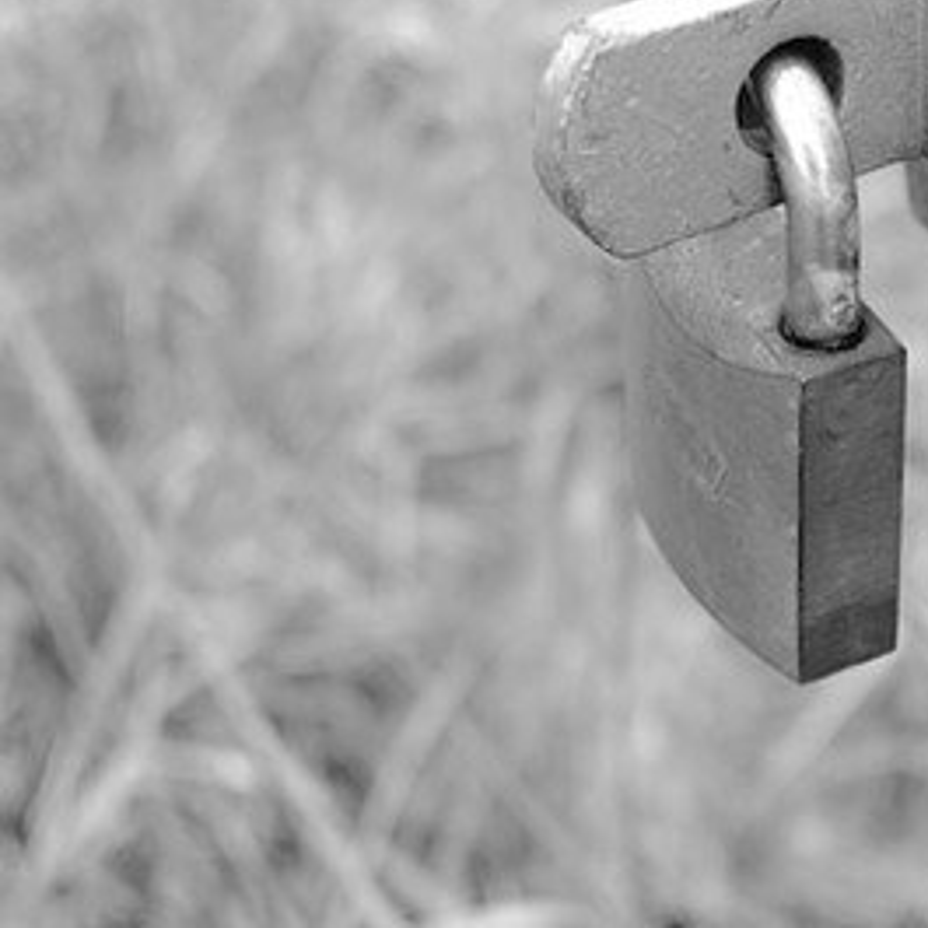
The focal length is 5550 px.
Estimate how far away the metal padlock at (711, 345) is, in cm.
70.9
